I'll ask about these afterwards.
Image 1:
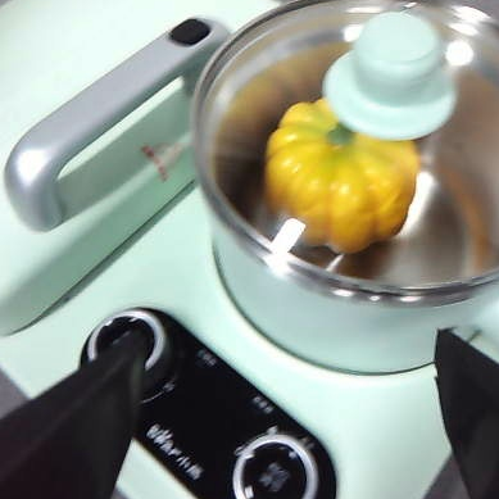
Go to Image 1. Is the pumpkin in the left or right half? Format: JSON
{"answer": "right"}
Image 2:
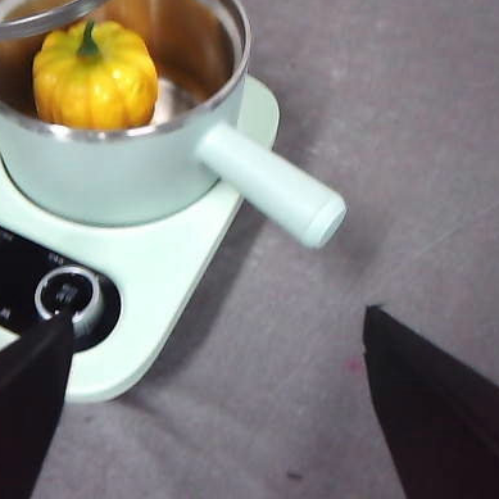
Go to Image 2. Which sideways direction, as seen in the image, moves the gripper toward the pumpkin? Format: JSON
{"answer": "left"}
